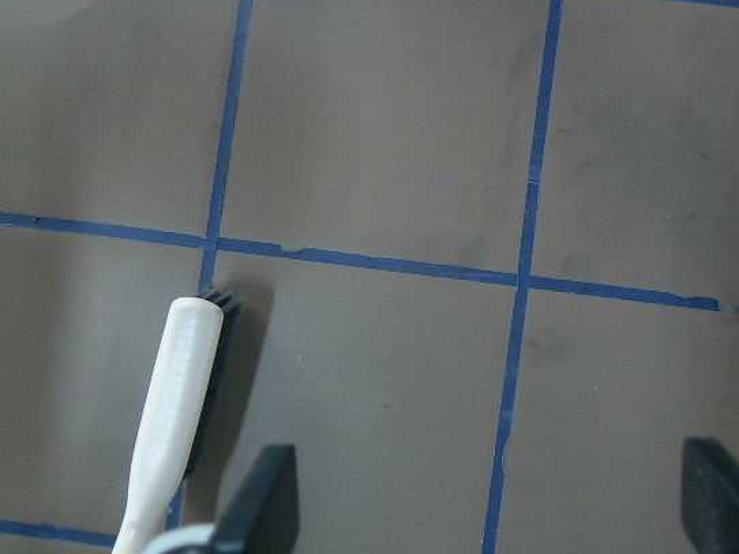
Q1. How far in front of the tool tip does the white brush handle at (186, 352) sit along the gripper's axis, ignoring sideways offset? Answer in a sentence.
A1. Measured along the approach axis, the fingertips are short of the white brush handle at (186, 352) by 27.1 centimetres.

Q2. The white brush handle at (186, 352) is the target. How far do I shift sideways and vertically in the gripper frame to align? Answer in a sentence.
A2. To line the gripper up with the white brush handle at (186, 352) in its own frame, it should move 18.7 centimetres left and 5.4 centimetres down.

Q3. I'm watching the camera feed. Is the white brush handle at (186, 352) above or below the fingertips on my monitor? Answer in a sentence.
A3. In the 2D image, the white brush handle at (186, 352) is above the fingertips.

